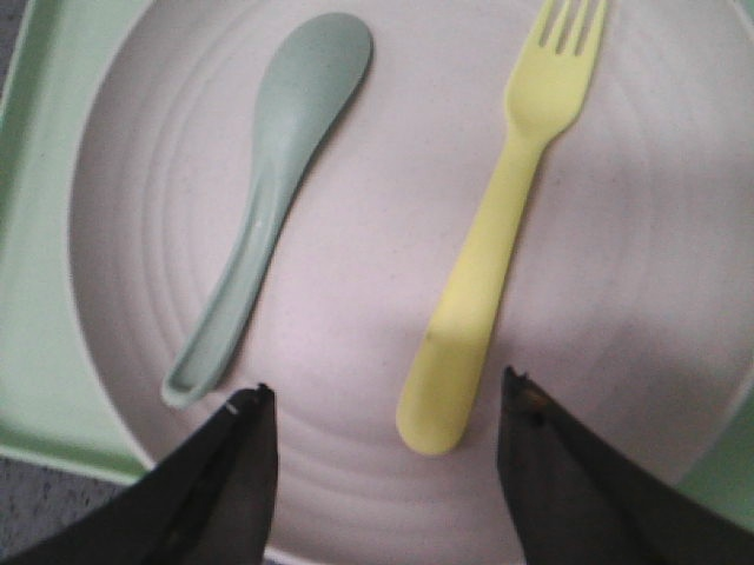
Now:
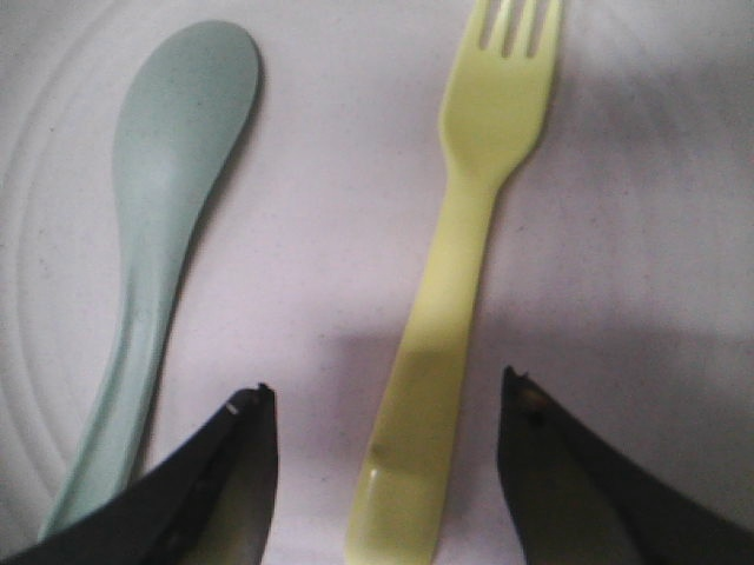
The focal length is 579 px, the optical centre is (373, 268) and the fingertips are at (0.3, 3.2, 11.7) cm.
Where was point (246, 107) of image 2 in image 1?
[358, 77]
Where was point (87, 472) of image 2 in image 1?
[203, 339]
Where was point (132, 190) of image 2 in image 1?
[267, 126]
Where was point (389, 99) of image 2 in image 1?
[466, 79]
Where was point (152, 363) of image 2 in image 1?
[263, 261]
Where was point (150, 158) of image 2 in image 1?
[285, 102]
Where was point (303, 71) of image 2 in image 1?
[403, 54]
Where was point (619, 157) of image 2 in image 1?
[638, 136]
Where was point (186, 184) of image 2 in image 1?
[309, 125]
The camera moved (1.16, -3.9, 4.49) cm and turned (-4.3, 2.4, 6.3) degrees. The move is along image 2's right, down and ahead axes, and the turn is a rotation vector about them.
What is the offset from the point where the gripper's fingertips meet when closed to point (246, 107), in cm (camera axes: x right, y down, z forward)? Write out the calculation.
In image 1: (358, 77)
Lens distortion: small
Corrected for the turn = (358, 77) rotated by (4.3, -2.4, -6.3) degrees = (309, 31)
Disparity in y = 31 − 107 = -76 px
Pixels from centre = 31 − 268 = -237 px
Depth = (focal length × move down − pixels from centre × move ahead) ÷ disparity = (579 × (-3.9) − (-237) × 4.49) ÷ (-76) = (-2258.1 − (-1064.13)) ÷ (-76) = -1193.97 ÷ (-76) = 15.7 cm
Right of the camera = (x − centre x) × depth ÷ focal length = (246 − 373) × 15.7 ÷ 579 = -3.4 cm
Down from the camera = (y − centre y) × depth ÷ focal length = (107 − 268) × 15.7 ÷ 579 = -4.4 cm
Offset = (right, down, depth) − fingertips = (-3.4, -4.4, 15.7) − (0.3, 3.2, 11.7) = (-3.7, -7.6, 4.0) cm
Between the fingers? no
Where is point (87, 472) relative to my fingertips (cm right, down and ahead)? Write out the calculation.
In image 1: (203, 339)
Lens distortion: small
Corrected for the turn = (203, 339) rotated by (4.3, -2.4, -6.3) degrees = (184, 316)
Disparity in y = 316 − 472 = -156 px
Pixels from centre = 316 − 268 = 48 px
Depth = (focal length × move down − pixels from centre × move ahead) ÷ disparity = (579 × (-3.9) − 48 × 4.49) ÷ (-156) = (-2258.1 − 215.52) ÷ (-156) = -2473.62 ÷ (-156) = 15.9 cm
Right of the camera ≈ -7.7 cm
Down from the camera ≈ 5.5 cm
Offset = (right, down, depth) − fingertips = (-7.7, 5.5, 15.9) − (0.3, 3.2, 11.7) = (-8.0, 2.3, 4.2) cm
Between the fingers? no
